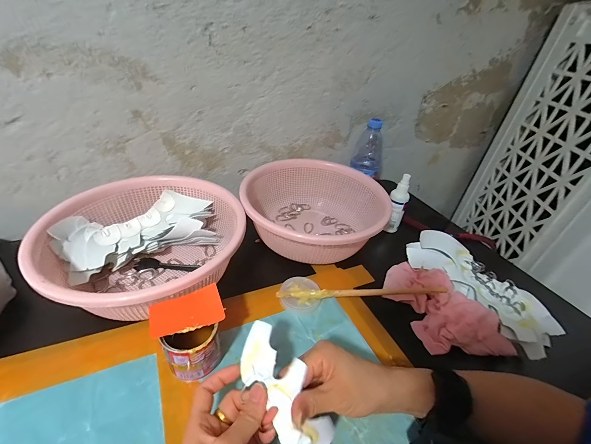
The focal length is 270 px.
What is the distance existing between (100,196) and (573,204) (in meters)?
0.857

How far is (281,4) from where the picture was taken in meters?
0.466

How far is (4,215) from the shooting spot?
0.464m

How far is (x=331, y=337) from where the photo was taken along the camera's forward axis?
15.40 inches

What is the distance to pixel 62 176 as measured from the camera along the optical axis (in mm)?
470

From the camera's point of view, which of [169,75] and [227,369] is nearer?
[227,369]

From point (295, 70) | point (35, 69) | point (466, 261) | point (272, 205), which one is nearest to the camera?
point (35, 69)

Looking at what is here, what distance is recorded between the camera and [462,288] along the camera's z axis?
45.1cm

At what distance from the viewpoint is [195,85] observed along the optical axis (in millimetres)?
476

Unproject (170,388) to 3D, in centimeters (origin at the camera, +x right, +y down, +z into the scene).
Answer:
(-14.6, 19.5, 31.9)

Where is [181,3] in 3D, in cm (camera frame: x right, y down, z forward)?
(-17.2, -32.9, 41.1)

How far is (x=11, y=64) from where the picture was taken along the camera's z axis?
37.0cm

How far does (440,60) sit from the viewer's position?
65.3cm

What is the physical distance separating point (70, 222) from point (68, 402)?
25.1cm

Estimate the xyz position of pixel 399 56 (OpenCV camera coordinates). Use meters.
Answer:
(0.229, -0.365, 0.599)

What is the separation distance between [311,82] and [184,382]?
22.17 inches

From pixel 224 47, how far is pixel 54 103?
27.7 cm

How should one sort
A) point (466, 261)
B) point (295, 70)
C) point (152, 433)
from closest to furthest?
1. point (152, 433)
2. point (466, 261)
3. point (295, 70)

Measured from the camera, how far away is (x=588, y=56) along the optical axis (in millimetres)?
566

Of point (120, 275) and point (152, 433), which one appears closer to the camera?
point (152, 433)

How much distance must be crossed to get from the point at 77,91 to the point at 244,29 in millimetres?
280

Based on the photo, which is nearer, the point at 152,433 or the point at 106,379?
the point at 152,433

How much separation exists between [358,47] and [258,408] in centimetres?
63.4
